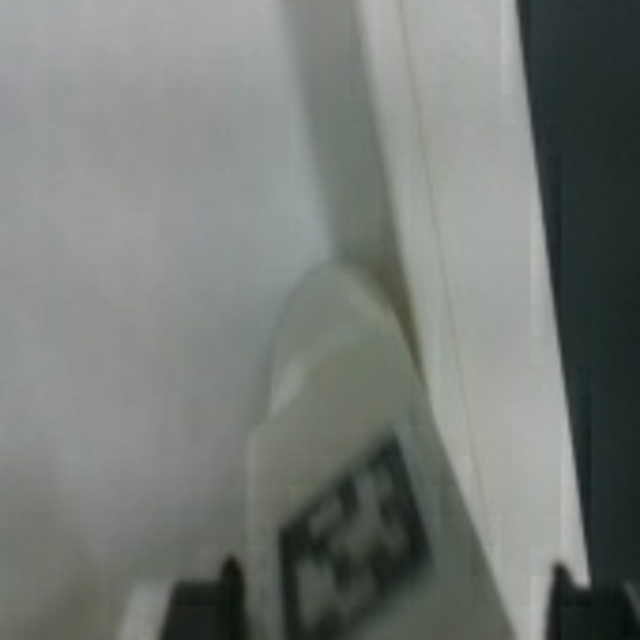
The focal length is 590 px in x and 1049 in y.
<question>At what distance from the camera does the spot at (99, 521) appear, in centimetres?</question>
<answer>15.3 centimeters</answer>
<question>How far is the spot at (596, 280) from me, looking through this camera, in centimetres?</question>
<answer>15.0 centimeters</answer>
<question>How far does the spot at (208, 393) lie from the point of view of this shot, in centimetres?</question>
<answer>14.8 centimeters</answer>
<question>The spot at (156, 540) — depth, in centimetres?</question>
<answer>15.5 centimeters</answer>
<question>what depth is the spot at (634, 152) at
Answer in centimetres.</question>
<answer>14.4 centimeters</answer>
<question>What's the as-the-crow-flies distance from the spot at (634, 152) to the spot at (190, 555), in centimetres?</question>
<answer>12.6 centimeters</answer>
